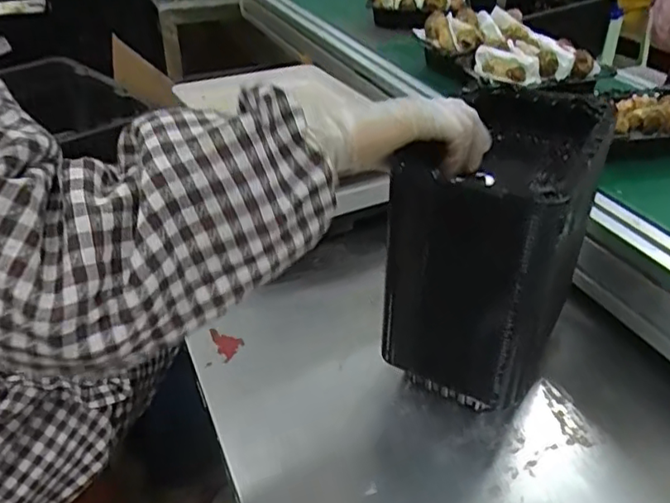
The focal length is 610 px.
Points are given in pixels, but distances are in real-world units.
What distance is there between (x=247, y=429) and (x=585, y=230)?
350mm

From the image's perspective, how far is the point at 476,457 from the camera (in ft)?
1.652

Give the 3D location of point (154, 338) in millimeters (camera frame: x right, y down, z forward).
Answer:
(-107, 51, 359)

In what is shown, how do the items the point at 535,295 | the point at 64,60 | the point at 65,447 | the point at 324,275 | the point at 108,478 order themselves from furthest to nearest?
the point at 64,60 > the point at 108,478 > the point at 324,275 > the point at 65,447 > the point at 535,295

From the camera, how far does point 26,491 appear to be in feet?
1.759

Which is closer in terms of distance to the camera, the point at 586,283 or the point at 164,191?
the point at 164,191

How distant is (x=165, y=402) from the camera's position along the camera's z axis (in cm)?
91.9

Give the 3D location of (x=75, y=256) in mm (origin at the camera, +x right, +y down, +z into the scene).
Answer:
(-133, 3, 313)

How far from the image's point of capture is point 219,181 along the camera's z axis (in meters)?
0.349

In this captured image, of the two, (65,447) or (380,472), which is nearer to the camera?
(380,472)

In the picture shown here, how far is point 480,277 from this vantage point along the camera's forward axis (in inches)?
18.33

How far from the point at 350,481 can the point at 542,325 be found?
20.3cm

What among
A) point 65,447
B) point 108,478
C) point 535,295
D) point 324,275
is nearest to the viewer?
point 535,295

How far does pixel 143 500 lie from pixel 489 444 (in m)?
0.635

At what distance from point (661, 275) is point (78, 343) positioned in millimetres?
475

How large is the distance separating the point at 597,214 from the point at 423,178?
0.202 meters

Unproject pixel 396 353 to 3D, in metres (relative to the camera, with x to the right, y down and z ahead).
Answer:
(0.053, 0.088, 0.524)

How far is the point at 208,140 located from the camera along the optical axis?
13.88 inches

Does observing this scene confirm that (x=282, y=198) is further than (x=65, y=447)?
No

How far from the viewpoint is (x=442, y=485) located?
0.481 meters

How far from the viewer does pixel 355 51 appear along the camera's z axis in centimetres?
102.8

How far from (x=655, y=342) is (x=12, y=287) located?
1.704 feet

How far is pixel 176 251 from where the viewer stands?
342 mm
